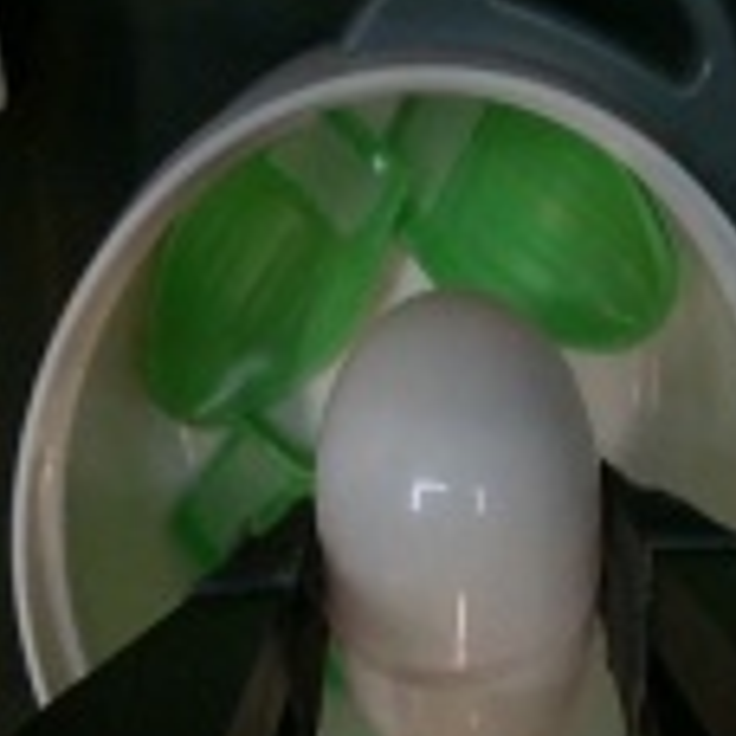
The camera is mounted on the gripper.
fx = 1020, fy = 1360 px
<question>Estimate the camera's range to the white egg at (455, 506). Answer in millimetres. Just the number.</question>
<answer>116</answer>
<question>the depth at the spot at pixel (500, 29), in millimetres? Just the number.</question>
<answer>153</answer>
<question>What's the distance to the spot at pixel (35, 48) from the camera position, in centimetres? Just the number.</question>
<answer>16.5</answer>
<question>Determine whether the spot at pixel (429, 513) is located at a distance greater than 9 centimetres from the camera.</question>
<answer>yes</answer>
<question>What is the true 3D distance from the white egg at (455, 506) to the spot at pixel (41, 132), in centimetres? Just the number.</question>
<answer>9.2</answer>
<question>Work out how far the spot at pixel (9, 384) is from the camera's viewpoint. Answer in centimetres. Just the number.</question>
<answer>18.2</answer>
